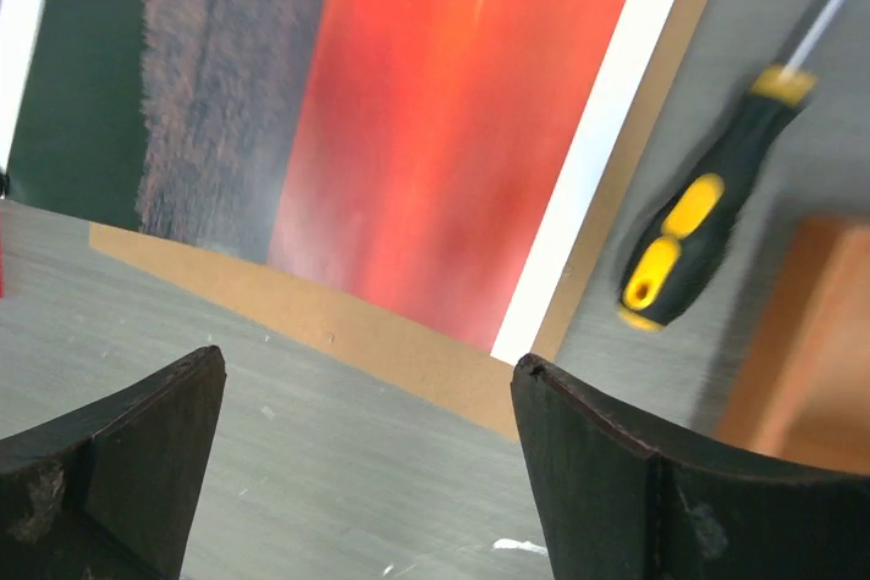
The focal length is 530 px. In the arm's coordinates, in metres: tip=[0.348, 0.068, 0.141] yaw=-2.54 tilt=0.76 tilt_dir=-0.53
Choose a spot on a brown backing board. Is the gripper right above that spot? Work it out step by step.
Brown backing board: pixel (449, 373)
Spot straight below the gripper: (463, 290)
Offset right in the picture ≈ -0.008 m
Offset up in the picture ≈ -0.045 m
Picture right, in the arm's axes = (cos(yaw), sin(yaw)) = (cos(-2.54), sin(-2.54)) = (-0.824, -0.566)
Picture up, in the arm's axes = (-sin(yaw), cos(yaw)) = (0.566, -0.824)
Move = offset right × picture right + offset up × picture up = -0.008 × (-0.824, -0.566) + (-0.045) × (0.566, -0.824) = (-0.019, 0.042) m
Goal = tip + move = (0.348, 0.068) + (-0.019, 0.042) = (0.329, 0.110) m
Length of the move = √((-0.019)² + 0.042²) = 0.046 m
Lined up (within 0.02 m)? 0.046 ≥ 0.02, so no
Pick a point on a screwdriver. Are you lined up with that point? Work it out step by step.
Screwdriver: pixel (678, 250)
Spot straight below the gripper: (463, 290)
Offset right in the picture ≈ 0.087 m
Offset up in the picture ≈ 0.025 m
Picture right, in the arm's axes = (cos(yaw), sin(yaw)) = (cos(-2.54), sin(-2.54)) = (-0.824, -0.566)
Picture up, in the arm's axes = (-sin(yaw), cos(yaw)) = (0.566, -0.824)
Move = offset right × picture right + offset up × picture up = 0.087 × (-0.824, -0.566) + 0.025 × (0.566, -0.824) = (-0.058, -0.070) m
Goal = tip + move = (0.348, 0.068) + (-0.058, -0.070) = (0.290, -0.002) m
Length of the move = √((-0.058)² + (-0.070)²) = 0.091 m
Lined up (within 0.02 m)? 0.091 ≥ 0.02, so no
